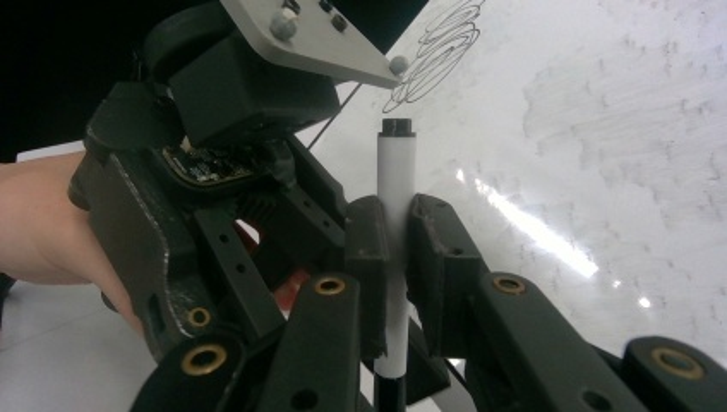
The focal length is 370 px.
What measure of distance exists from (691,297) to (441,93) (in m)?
0.18

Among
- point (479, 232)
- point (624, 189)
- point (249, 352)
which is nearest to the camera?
point (249, 352)

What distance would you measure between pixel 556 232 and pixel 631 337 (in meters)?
0.06

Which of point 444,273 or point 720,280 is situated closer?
point 444,273

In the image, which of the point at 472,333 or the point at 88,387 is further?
the point at 88,387

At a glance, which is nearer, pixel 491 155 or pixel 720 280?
pixel 720 280

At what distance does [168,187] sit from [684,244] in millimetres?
213

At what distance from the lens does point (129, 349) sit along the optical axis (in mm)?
237

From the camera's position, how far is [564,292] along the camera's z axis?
18.5cm

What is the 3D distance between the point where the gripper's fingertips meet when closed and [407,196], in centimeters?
1.1

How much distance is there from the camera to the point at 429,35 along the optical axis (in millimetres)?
295

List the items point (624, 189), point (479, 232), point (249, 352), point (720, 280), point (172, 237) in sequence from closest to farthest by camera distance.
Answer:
point (249, 352)
point (172, 237)
point (720, 280)
point (624, 189)
point (479, 232)

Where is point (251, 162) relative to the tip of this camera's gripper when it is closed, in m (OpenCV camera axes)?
(-0.051, -0.023, 0.029)

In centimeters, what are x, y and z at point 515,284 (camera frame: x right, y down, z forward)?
(3.0, 1.6, 7.4)

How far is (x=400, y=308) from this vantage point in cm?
11.3

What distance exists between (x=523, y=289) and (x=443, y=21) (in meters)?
0.28

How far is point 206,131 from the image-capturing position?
0.371 ft

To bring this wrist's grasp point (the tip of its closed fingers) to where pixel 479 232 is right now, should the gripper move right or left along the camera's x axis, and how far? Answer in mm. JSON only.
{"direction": "right", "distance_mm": 60}

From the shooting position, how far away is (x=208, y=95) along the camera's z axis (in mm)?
110

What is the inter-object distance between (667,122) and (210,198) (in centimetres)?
21.8

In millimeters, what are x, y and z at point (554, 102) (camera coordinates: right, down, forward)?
(115, -62, 222)

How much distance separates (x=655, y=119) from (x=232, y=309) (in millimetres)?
219

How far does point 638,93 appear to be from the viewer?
0.651 feet

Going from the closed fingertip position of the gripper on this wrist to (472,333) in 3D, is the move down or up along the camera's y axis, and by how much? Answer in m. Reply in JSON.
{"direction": "down", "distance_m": 0.020}

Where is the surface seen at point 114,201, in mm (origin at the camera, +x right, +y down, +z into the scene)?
(-77, -1, 115)

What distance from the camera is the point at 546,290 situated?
0.19 metres

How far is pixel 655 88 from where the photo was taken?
195mm
